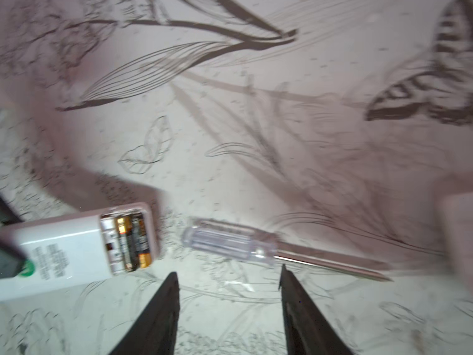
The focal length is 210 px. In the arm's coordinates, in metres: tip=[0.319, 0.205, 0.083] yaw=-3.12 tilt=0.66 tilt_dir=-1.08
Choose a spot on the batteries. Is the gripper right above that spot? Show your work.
Batteries: at (132, 241)
Where the gripper would land: (258, 244)
Gap right in the image ≈ -0.103 m
Gap up in the image ≈ 0.000 m
Image right, in the arm's axes = (cos(yaw), sin(yaw)) = (cos(-3.12), sin(-3.12)) = (-1.000, -0.022)
Image up, in the arm's axes = (-sin(yaw), cos(yaw)) = (0.022, -1.000)
Move = gap right × image right + gap up × image up = -0.103 × (-1.000, -0.022) + 0.000 × (0.022, -1.000) = (0.103, 0.002) m
Goal = tip + move = (0.319, 0.205) + (0.103, 0.002) = (0.422, 0.207) m
Distance to move = √(0.103² + 0.002²) = 0.103 m
Lined up (within 0.02 m)? 0.103 ≥ 0.02, so no
